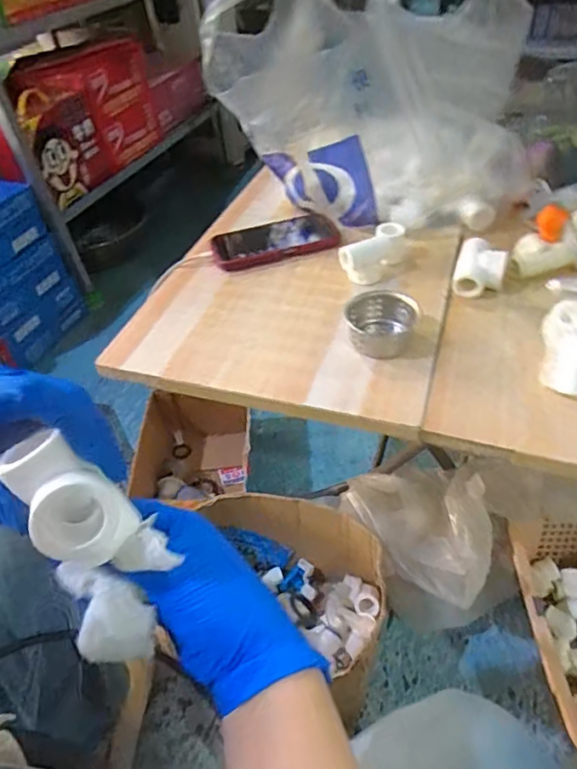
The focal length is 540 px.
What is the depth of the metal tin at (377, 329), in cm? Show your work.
Edge pixels: (343, 316), (419, 316)
Real size ~ 7.8 cm
Size in pixels = 419 - 343 = 76 px
Distance from the camera = focal length * real size / size in pixels = 540 * 7.8 / 76 = 55.4 cm
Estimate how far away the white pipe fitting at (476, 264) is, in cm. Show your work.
Edge pixels: (484, 239), (468, 299)
Real size ~ 7.0 cm
Size in pixels = sqrt((484 - 468)**2 + (299 - 239)**2) = 62 px
Distance from the camera = focal length * real size / size in pixels = 540 * 7.0 / 62 = 61.0 cm
